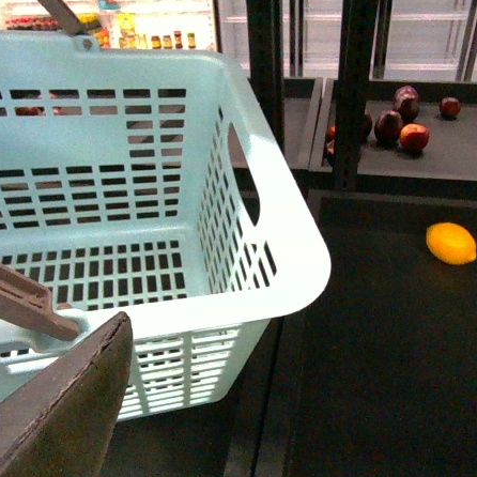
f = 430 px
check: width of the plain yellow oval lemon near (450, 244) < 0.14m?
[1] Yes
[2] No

[1] Yes

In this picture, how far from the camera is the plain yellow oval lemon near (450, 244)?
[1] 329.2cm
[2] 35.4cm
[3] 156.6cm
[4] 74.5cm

[4] 74.5cm

